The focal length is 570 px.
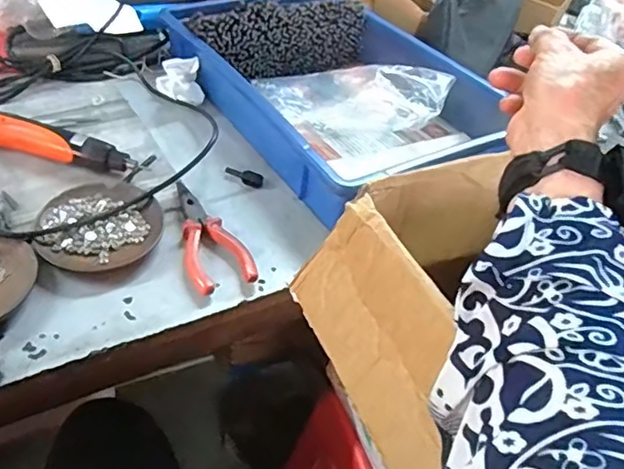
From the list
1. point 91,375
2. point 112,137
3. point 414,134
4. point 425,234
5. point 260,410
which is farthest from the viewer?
point 260,410

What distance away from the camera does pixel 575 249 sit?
0.304m

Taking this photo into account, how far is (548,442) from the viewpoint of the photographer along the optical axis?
0.827 feet

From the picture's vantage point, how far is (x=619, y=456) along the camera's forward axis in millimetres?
243

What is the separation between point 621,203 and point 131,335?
344 mm

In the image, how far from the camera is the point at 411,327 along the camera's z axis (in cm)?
39.9

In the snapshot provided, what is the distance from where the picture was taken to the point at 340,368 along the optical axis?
439mm

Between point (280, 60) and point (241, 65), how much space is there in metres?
0.062

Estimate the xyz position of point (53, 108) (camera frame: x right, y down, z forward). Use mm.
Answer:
(-317, -155, 654)

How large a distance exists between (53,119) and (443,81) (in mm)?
469

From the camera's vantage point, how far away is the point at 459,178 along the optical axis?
0.501m

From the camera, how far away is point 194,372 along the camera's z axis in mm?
1050

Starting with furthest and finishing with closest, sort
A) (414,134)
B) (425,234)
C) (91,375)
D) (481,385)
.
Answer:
(414,134) → (425,234) → (91,375) → (481,385)

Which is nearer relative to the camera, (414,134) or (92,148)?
(92,148)

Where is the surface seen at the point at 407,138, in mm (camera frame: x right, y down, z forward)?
(111, -117, 686)

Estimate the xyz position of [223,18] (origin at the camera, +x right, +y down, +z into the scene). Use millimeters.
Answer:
(-110, -269, 675)

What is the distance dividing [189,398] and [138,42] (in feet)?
2.088

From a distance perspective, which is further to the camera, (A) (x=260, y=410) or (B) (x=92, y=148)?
(A) (x=260, y=410)

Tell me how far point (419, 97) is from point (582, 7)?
0.564m

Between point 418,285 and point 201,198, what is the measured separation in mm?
262

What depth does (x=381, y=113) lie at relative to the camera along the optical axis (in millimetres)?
646

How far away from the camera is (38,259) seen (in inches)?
18.44

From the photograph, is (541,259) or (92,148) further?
(92,148)
